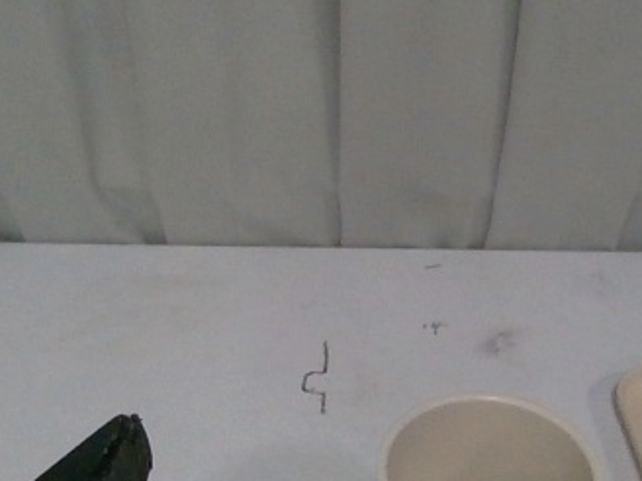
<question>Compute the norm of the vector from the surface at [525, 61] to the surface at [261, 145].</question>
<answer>approx 19.7 centimeters</answer>
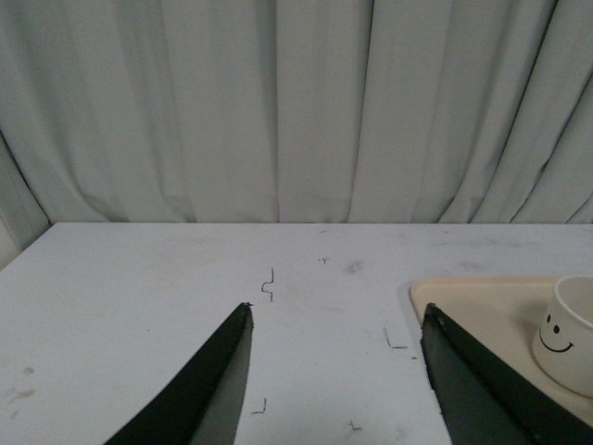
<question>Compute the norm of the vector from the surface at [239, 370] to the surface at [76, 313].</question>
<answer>approx 45.8 centimeters</answer>
